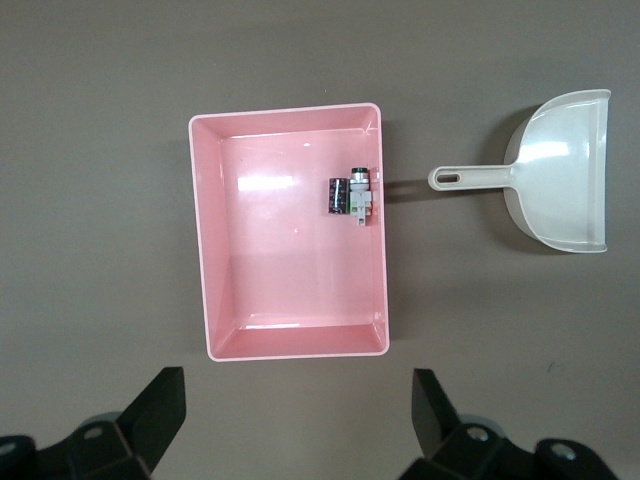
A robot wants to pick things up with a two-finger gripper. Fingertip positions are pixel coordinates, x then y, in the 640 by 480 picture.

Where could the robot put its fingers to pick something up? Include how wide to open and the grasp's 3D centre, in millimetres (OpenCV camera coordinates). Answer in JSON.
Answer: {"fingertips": [[501, 150], [523, 175]], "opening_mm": 48, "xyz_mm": [265, -114, 540]}

